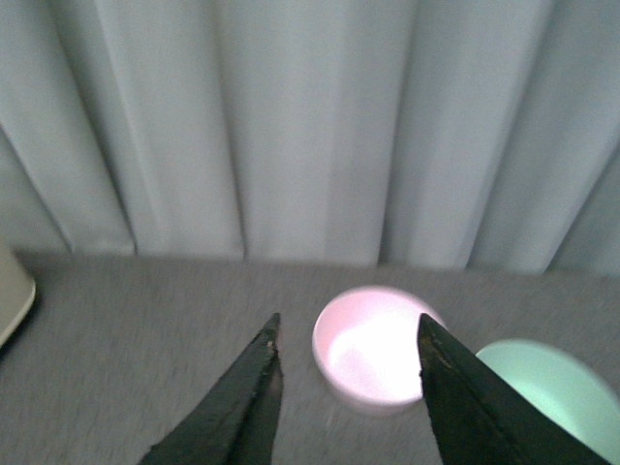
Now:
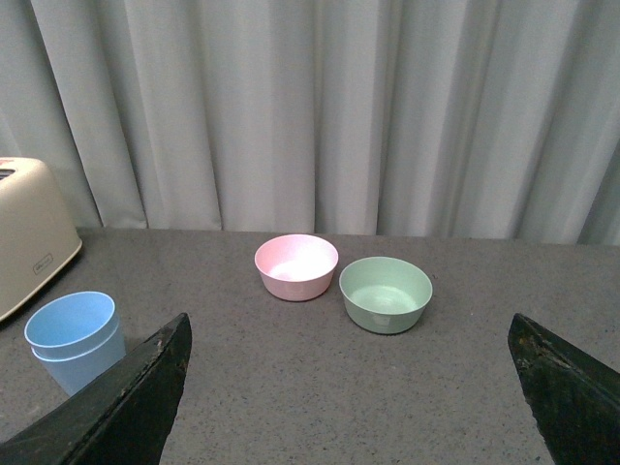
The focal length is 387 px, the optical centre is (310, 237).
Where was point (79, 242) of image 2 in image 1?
[32, 287]
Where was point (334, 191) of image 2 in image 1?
[414, 207]
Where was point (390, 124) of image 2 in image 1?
[520, 110]
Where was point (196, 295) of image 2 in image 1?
hidden
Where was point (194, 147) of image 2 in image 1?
[205, 145]
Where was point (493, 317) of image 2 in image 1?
out of view
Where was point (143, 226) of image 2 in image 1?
[130, 250]
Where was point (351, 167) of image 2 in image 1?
[450, 177]
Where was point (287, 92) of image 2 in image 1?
[368, 57]
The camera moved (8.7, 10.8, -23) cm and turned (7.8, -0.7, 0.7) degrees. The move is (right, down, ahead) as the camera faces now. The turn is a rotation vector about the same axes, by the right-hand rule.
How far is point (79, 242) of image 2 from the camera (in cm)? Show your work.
Same point in image 1: (32, 287)
Lens distortion: small
Corrected for the turn = (32, 287) rotated by (-7.8, 0.7, -0.7) degrees = (32, 345)
Shift in y = 345 - 242 = 103 px
Pixels from centre = 345 - 237 = 108 px
Depth = (focal length · move down - pixels from centre · move ahead) / shift = (387 · 10.8 - 108 · (-23)) / 103 = (4179.6 - (-2484)) / 103 = 6663.6 / 103 = 64.7 cm
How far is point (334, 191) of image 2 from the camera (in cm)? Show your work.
Same point in image 1: (414, 207)
Lens distortion: small
Corrected for the turn = (414, 207) rotated by (-7.8, 0.7, -0.7) degrees = (419, 258)
Shift in x = 419 - 334 = 85 px
Pixels from centre = 419 - 310 = 109 px
Depth = (focal length · move right - pixels from centre · move ahead) / shift = (387 · 8.7 - 109 · (-23)) / 85 = (3366.9 - (-2507)) / 85 = 5873.9 / 85 = 69.1 cm
